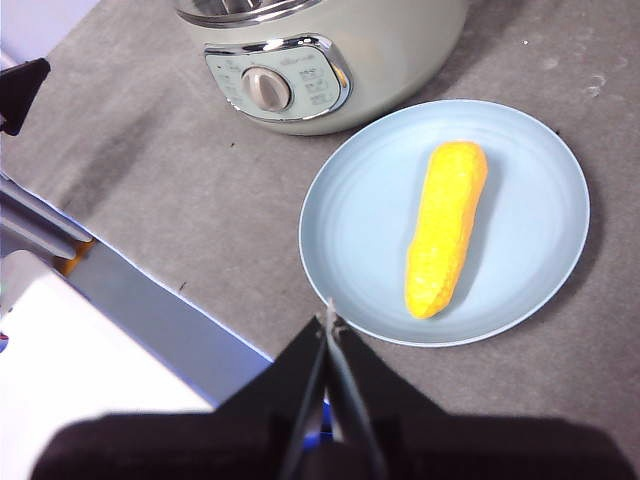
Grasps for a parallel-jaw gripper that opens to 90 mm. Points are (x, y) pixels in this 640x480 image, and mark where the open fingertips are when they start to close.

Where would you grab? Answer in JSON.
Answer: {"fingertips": [[407, 233], [487, 242]]}

